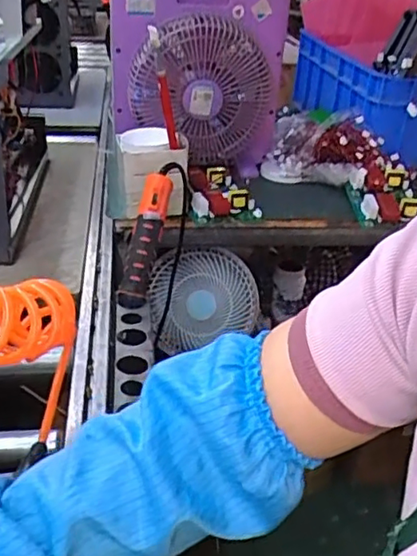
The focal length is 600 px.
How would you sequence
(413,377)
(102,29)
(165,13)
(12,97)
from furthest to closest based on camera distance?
1. (102,29)
2. (165,13)
3. (12,97)
4. (413,377)

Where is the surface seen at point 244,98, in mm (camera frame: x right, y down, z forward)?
(65, -323, 1081)

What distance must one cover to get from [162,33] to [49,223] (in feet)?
1.217

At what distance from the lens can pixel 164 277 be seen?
1.019 meters

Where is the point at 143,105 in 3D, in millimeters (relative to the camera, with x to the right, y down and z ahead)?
(-112, -296, 1026)

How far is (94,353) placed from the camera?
714 millimetres

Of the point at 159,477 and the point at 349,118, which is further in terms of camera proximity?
the point at 349,118

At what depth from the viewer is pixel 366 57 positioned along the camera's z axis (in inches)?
59.16

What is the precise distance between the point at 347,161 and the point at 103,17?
5.334ft

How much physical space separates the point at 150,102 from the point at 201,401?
0.781 m

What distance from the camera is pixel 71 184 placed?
113.7cm

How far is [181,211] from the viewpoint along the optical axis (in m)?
0.966

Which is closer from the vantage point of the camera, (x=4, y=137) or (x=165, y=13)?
(x=4, y=137)

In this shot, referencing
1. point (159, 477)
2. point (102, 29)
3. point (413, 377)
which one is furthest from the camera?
point (102, 29)

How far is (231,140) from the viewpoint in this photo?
111.5 cm

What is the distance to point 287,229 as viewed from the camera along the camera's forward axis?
100.5cm

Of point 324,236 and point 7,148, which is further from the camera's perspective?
point 324,236

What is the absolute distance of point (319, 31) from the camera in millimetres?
1499

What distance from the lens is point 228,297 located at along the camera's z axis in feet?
3.469

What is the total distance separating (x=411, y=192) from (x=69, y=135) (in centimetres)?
79.1

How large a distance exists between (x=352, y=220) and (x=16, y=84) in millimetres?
604

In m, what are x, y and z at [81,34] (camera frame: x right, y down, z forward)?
(-0.458, -0.880, 2.152)

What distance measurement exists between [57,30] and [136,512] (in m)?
1.353
